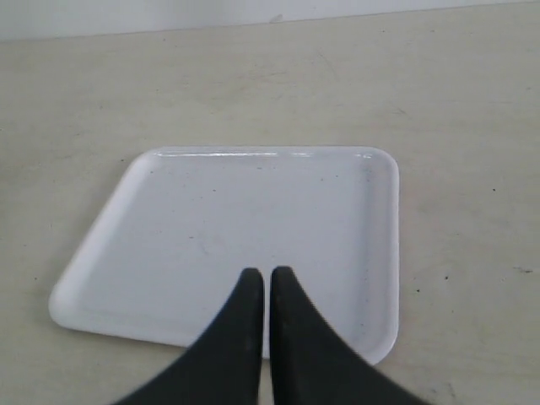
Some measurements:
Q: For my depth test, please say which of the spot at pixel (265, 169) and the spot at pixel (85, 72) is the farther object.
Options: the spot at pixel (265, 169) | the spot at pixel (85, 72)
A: the spot at pixel (85, 72)
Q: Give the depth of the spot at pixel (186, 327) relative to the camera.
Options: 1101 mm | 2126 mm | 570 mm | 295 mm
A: 295 mm
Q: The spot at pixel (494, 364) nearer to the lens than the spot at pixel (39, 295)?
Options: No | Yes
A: Yes
